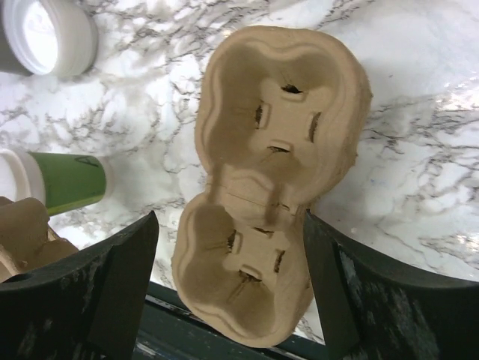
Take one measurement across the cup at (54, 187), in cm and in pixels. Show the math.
True size ≈ 7.1 cm
Edges: (52, 215), (57, 154)
Size in pixels = √((57 − 52)² + (215 − 154)²) = 61 px
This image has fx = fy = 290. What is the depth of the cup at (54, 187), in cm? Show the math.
Distance from the camera = focal length × true size / size in pixels = 290 × 7.1 / 61 = 33.8 cm
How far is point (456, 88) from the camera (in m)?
0.20
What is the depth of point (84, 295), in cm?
7.9
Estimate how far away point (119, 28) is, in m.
0.36
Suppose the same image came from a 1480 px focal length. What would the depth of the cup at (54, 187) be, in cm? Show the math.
Distance from the camera = focal length × true size / size in pixels = 1480 × 7.1 / 61 = 172.3 cm
